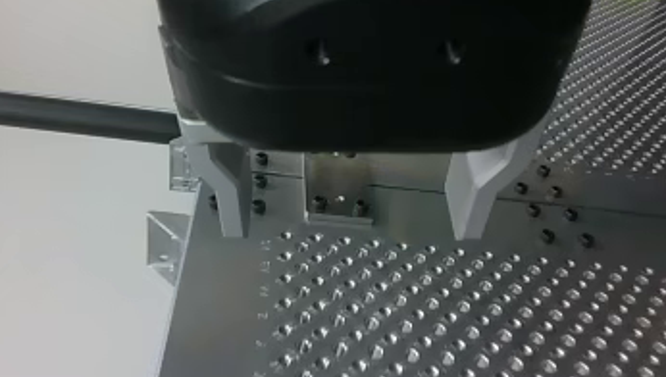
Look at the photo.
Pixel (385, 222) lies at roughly 42.0 cm from the camera.
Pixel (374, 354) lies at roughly 32.6 cm from the camera.
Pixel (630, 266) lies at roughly 42.8 cm from the camera.
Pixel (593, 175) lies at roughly 52.5 cm from the camera.
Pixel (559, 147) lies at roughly 56.0 cm from the camera.
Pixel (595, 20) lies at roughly 91.3 cm from the camera.
